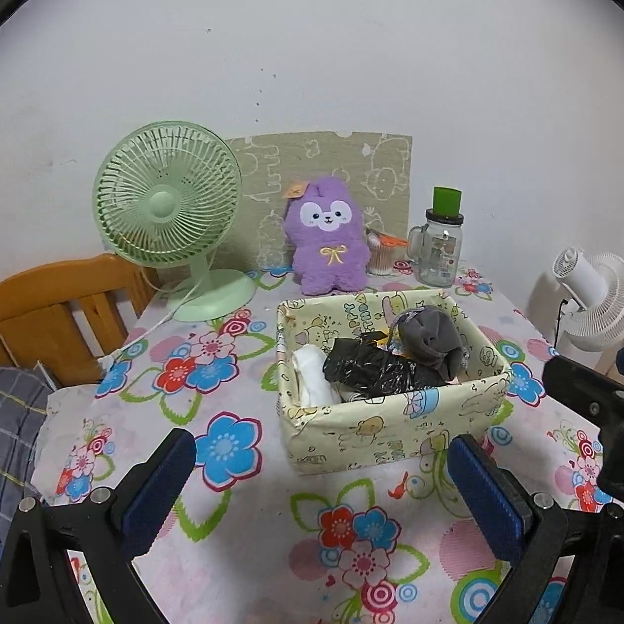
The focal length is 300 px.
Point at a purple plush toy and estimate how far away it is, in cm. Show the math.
Location: (322, 223)
Edges: (294, 244), (363, 229)
Size in the image = √((363 − 294)² + (244 − 229)²) = 71 px
True size ≈ 12.6 cm
Distance = focal length × true size ÷ size in the image = 300 × 12.6 ÷ 71 = 53.2 cm
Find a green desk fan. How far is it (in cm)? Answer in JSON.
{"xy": [166, 188], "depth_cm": 30.8}
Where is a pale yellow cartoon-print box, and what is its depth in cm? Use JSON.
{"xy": [399, 426], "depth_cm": 21.9}
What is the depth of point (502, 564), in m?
0.17
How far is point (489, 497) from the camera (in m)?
0.07
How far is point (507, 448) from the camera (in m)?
0.27
